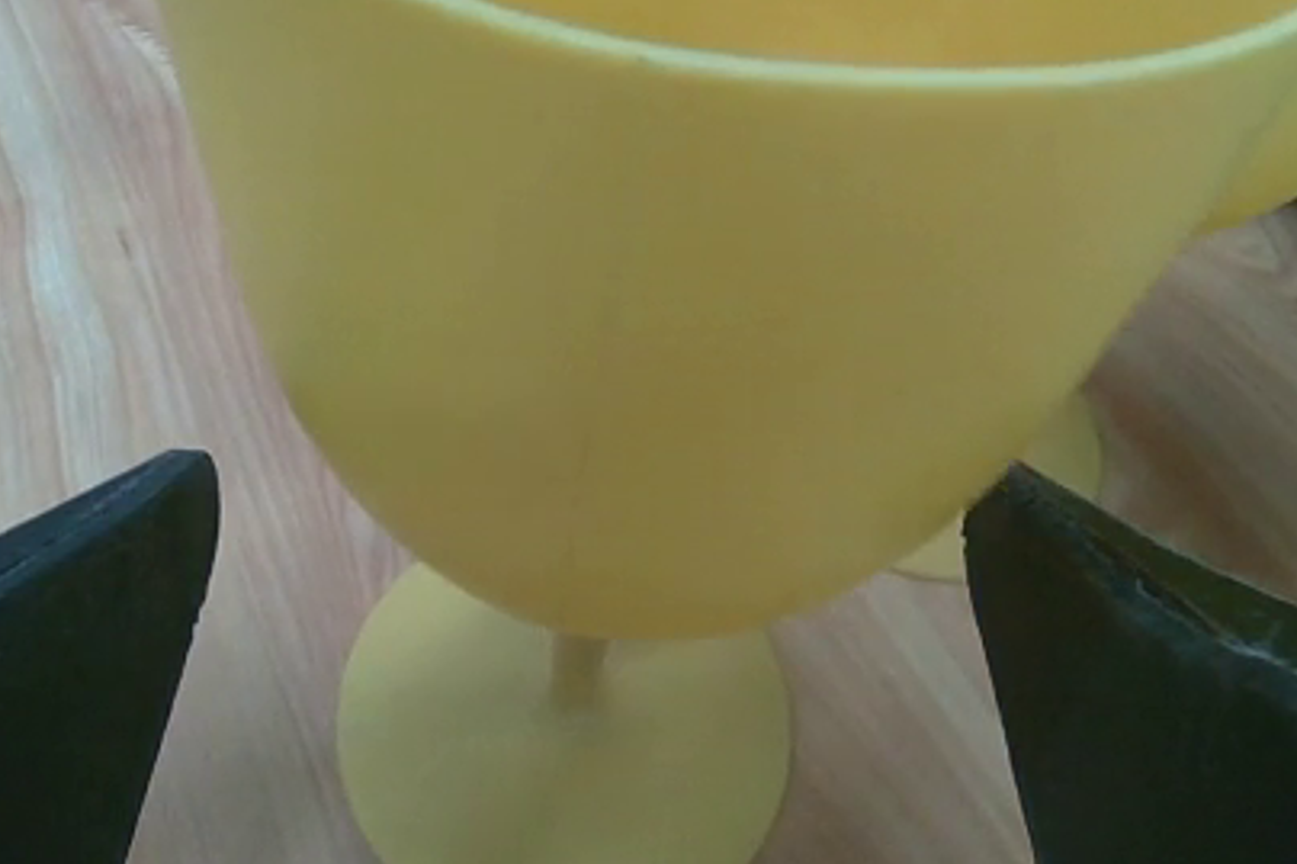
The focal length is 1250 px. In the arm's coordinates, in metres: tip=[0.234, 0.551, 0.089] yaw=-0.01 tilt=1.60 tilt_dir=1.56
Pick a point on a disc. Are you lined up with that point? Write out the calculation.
Disc: at (553, 830)
Going straight down, the gripper lands at: (541, 738)
Offset right in the picture ≈ 0.002 m
Offset up in the picture ≈ -0.015 m
Picture right, in the arm's axes = (cos(yaw), sin(yaw)) = (cos(-0.01), sin(-0.01)) = (1.000, -0.010)
Picture up, in the arm's axes = (-sin(yaw), cos(yaw)) = (0.010, 1.000)
Move = offset right × picture right + offset up × picture up = 0.002 × (1.000, -0.010) + (-0.015) × (0.010, 1.000) = (0.002, -0.015) m
Goal = tip + move = (0.234, 0.551) + (0.002, -0.015) = (0.236, 0.536) m
Distance to move = √(0.002² + (-0.015)²) = 0.015 m
Lined up (within 0.02 m)? 0.015 < 0.02, so yes
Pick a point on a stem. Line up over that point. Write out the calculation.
Stem: at (579, 676)
Going straight down, the gripper lands at: (541, 738)
Offset right in the picture ≈ 0.005 m
Offset up in the picture ≈ 0.008 m
Picture right, in the arm's axes = (cos(yaw), sin(yaw)) = (cos(-0.01), sin(-0.01)) = (1.000, -0.010)
Picture up, in the arm's axes = (-sin(yaw), cos(yaw)) = (0.010, 1.000)
Move = offset right × picture right + offset up × picture up = 0.005 × (1.000, -0.010) + 0.008 × (0.010, 1.000) = (0.005, 0.008) m
Goal = tip + move = (0.234, 0.551) + (0.005, 0.008) = (0.239, 0.559) m
Distance to move = √(0.005² + 0.008²) = 0.009 m
Already lined up (within 0.02 m)? 0.009 < 0.02, so yes
